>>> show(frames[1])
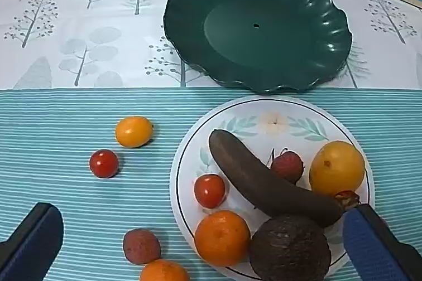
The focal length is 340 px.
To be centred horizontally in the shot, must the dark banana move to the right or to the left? Left
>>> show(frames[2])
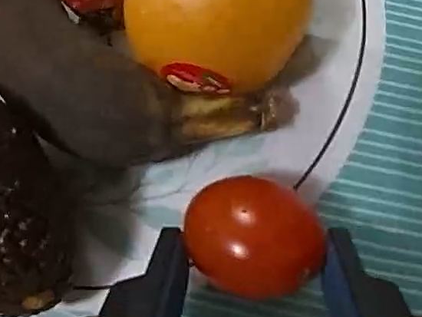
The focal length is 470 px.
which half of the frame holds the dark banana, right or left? Left
